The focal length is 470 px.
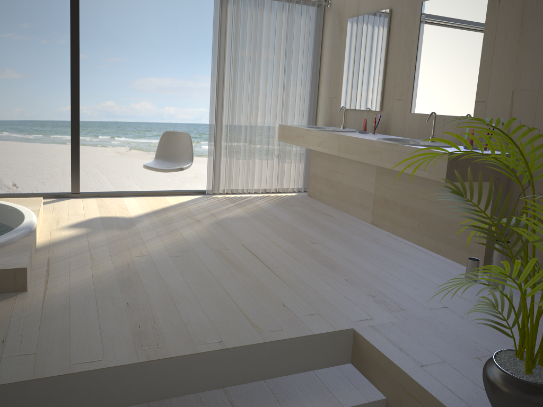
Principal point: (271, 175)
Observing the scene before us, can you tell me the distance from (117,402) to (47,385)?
266mm

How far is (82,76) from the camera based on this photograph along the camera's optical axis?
1363 centimetres

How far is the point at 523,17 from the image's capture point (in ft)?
9.38

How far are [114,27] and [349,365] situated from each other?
44.6 feet

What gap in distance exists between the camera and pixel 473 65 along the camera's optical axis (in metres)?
3.22

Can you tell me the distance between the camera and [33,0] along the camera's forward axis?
12772mm

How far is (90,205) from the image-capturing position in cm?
415

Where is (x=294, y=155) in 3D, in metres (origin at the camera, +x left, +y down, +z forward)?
(-0.25, -0.22, 5.12)

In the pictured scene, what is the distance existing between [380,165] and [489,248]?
2.89 feet

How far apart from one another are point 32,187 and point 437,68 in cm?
1294

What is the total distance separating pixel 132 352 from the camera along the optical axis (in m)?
1.85

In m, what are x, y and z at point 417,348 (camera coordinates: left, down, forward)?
(-0.63, 0.74, 2.01)

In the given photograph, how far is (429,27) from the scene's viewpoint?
361cm

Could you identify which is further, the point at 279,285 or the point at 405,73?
the point at 405,73

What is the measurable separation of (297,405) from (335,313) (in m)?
0.54

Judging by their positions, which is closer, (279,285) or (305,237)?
(279,285)

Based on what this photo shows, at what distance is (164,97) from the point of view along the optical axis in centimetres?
1446

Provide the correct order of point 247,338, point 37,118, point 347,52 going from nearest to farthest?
point 247,338, point 347,52, point 37,118

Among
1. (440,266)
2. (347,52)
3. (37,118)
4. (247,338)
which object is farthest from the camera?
(37,118)

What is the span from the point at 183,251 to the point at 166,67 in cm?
1216

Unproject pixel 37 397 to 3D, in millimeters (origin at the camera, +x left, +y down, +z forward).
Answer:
(820, 779, 1644)

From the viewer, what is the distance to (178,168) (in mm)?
4024

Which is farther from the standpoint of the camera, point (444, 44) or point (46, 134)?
point (46, 134)
